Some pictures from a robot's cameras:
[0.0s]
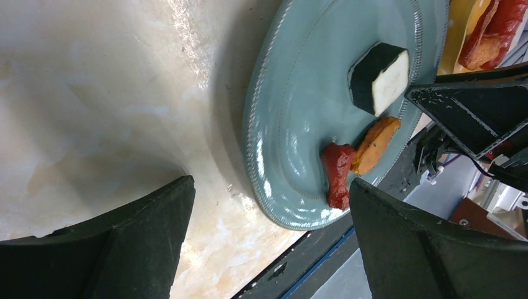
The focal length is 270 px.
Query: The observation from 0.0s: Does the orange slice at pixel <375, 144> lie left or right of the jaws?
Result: Right
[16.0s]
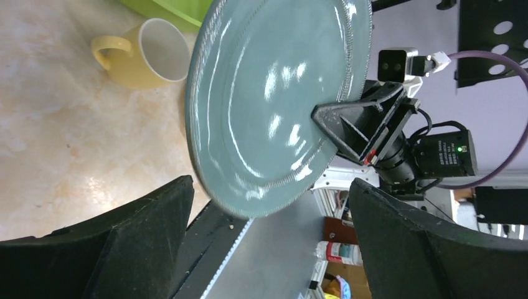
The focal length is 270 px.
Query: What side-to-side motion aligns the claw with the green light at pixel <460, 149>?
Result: Right 0.221 meters
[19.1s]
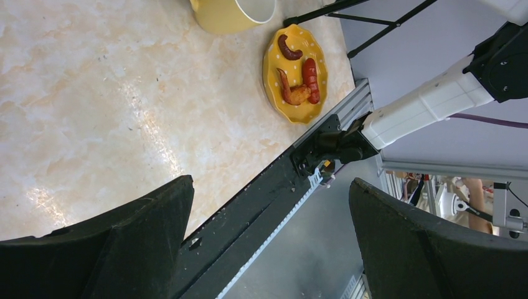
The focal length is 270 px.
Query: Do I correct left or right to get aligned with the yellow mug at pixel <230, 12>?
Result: Left
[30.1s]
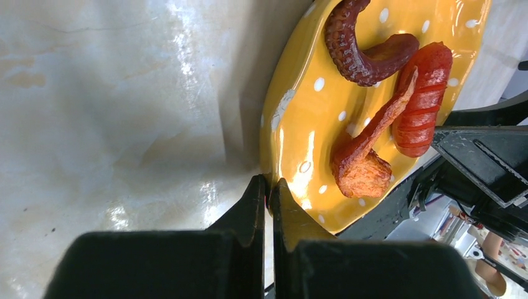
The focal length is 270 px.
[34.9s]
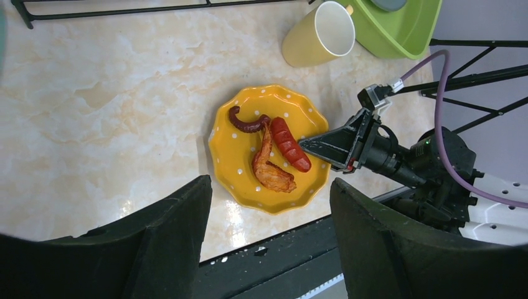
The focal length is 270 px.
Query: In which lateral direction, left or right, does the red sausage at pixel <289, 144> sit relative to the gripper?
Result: Right
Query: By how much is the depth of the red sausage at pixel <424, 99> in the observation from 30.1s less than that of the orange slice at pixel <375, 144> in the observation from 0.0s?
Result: 0.060 meters
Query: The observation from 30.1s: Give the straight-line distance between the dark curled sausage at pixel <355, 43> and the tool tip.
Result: ~0.083 meters
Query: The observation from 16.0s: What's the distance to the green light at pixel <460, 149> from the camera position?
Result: ~0.307 meters
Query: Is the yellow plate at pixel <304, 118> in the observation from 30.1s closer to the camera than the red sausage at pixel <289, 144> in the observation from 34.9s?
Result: Yes
